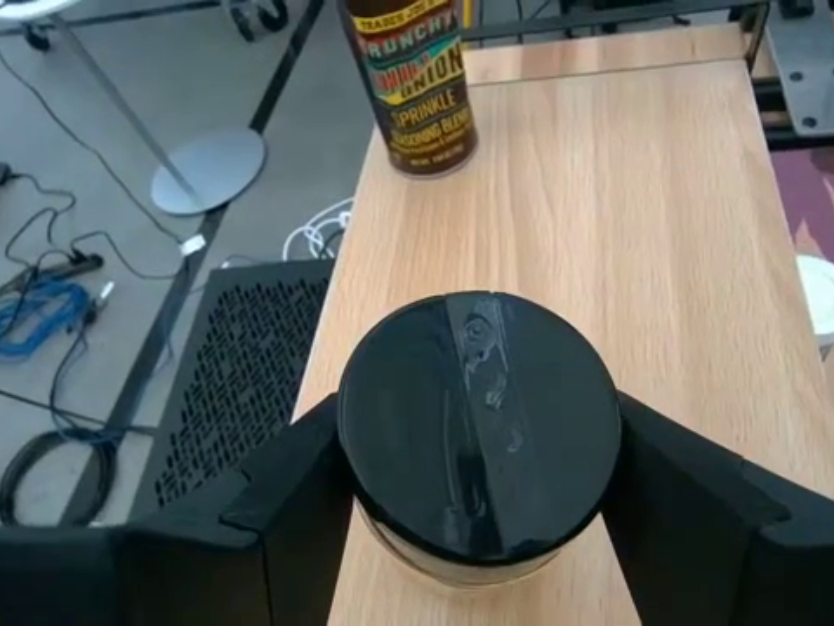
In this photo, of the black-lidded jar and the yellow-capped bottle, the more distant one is the yellow-capped bottle.
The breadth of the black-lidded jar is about 4.4 cm.
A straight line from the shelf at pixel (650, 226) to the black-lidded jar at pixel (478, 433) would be 18.8 cm long.
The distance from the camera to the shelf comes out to 24.1 cm.
